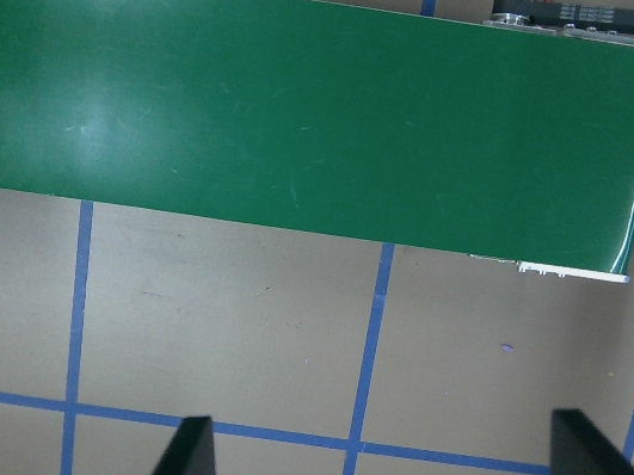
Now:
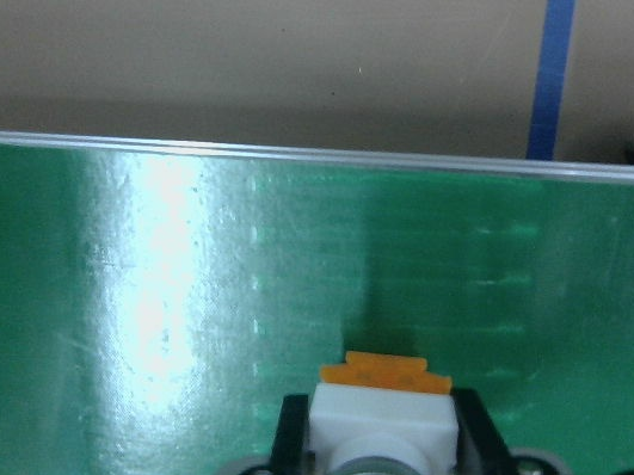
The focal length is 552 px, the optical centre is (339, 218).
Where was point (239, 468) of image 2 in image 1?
on the gripper
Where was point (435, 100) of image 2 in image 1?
[369, 7]
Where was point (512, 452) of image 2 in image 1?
on the gripper
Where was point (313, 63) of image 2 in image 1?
out of view
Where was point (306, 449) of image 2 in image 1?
on the gripper
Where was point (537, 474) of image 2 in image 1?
on the gripper
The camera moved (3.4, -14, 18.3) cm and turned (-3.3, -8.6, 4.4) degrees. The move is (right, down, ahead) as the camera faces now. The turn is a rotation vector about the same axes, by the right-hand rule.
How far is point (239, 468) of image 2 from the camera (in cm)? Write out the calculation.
In image 1: it moves with the camera, so can't triangulate
Depth by eye ≈ 11.6 cm
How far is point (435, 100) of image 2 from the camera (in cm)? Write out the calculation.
In image 1: (369, 7)
Lens distortion: small
Corrected for the turn = (369, 7) rotated by (3.3, 8.6, -4.4) degrees = (437, -40)
Shift in y = -40 - 100 = -140 px
Pixels from centre = -40 - 218 = -258 px
Depth = (focal length · move down - pixels from centre · move ahead) / shift = (552 · (-14) - (-258) · 18.3) / (-140) = (-7728 - (-4721.4)) / (-140) = -3006.6 / (-140) = 21.5 cm
